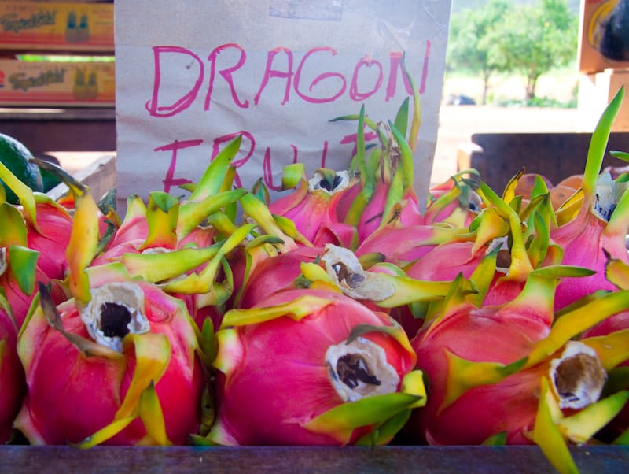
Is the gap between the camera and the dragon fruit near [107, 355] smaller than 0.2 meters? Nope.
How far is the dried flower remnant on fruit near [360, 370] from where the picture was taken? 0.451 meters.
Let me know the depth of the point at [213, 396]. 0.491 meters.
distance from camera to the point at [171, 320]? 0.467 meters.
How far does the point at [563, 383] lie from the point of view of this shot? 0.455 meters.
